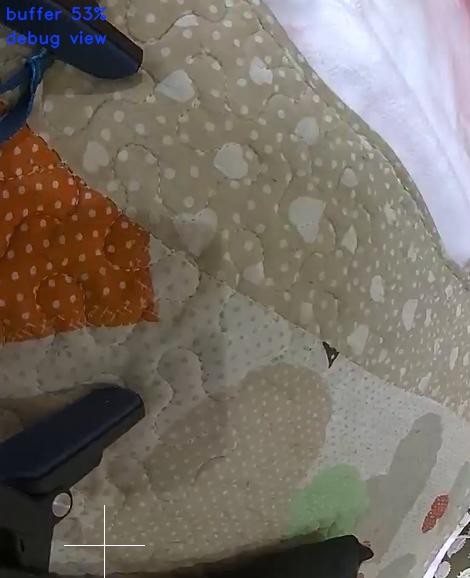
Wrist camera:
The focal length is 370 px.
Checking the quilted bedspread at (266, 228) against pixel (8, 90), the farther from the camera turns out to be the quilted bedspread at (266, 228).
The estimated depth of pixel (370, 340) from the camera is 172 mm.
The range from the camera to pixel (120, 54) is 79 mm.
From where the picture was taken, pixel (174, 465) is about 120 mm away.
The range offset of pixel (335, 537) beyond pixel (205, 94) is 84 mm.
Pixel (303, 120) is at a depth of 132 mm.
